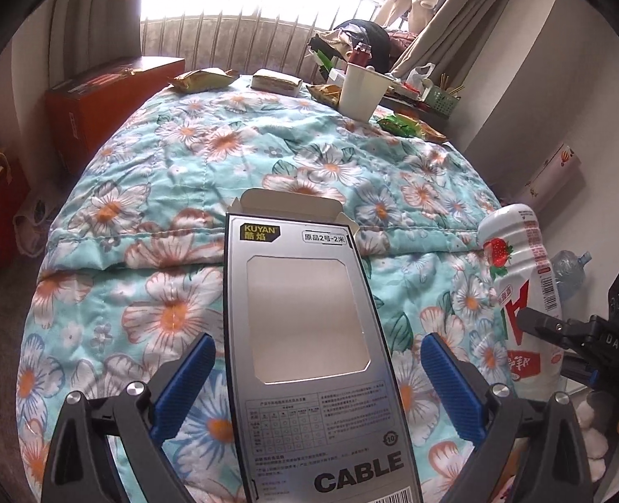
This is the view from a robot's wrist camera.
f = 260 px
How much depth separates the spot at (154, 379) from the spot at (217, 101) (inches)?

approximately 7.9 inches

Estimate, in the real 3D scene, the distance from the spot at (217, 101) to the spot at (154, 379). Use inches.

approximately 12.4 inches

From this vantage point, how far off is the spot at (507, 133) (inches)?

approximately 40.5 inches

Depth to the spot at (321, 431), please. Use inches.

approximately 3.6 inches

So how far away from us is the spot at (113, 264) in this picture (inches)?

approximately 5.1 inches

